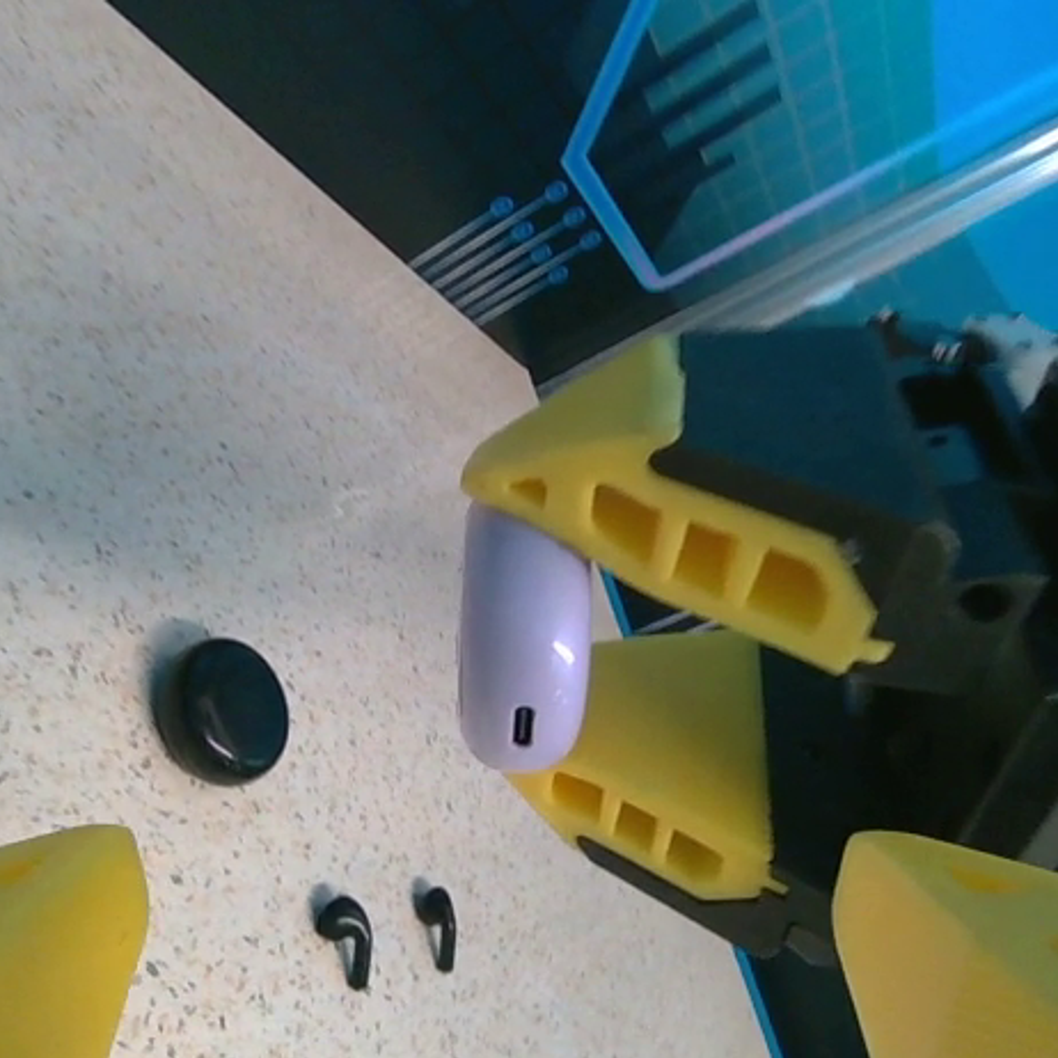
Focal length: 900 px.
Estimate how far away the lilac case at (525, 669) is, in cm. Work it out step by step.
Real span ≈ 3.9 cm
Edge pixels: (525, 523), (525, 770)
Span in the image = 770 - 523 = 247 px
Distance from the camera = focal length * real span / span in the image = 900 * 3.9 / 247 = 14.2 cm
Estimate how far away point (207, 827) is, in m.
0.280
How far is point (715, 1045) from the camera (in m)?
0.586
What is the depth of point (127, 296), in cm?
35.9
